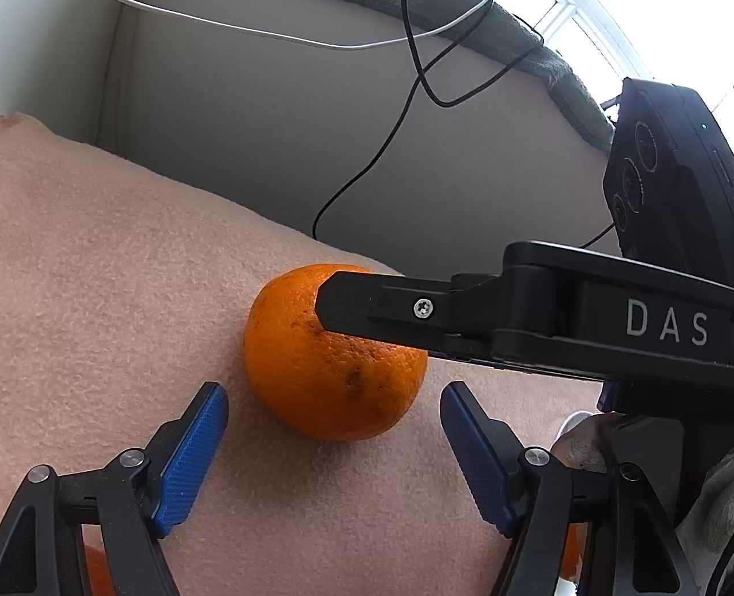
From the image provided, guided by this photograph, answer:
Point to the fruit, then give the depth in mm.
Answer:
(335, 354), 110 mm

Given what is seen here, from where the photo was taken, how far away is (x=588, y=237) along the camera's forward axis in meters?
0.370

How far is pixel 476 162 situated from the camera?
0.995 ft

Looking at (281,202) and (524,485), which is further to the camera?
(281,202)

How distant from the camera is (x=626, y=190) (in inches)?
4.65

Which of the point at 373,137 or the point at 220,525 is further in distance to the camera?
the point at 373,137

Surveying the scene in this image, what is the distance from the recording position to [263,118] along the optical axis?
26.8cm

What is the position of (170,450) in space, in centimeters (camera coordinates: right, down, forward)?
(-4.9, 4.0, 7.4)

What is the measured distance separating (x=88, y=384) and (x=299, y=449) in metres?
0.087

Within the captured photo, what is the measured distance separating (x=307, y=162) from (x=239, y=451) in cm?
25.8

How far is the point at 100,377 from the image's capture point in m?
0.100

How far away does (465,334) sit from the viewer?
0.254ft

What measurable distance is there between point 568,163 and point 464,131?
0.124 metres

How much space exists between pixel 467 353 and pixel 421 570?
125 mm

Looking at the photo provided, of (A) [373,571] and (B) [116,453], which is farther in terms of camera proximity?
(A) [373,571]

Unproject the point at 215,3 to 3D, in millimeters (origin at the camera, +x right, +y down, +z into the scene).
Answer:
(-113, -235, 187)

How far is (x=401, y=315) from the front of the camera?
8.8 cm

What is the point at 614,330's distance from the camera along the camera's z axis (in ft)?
0.173
